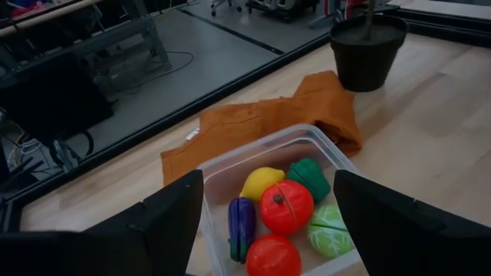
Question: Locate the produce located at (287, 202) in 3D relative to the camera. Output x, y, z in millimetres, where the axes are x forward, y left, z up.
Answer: (256, -41, -63)

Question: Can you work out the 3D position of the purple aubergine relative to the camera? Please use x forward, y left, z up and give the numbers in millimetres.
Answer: (289, 7, -78)

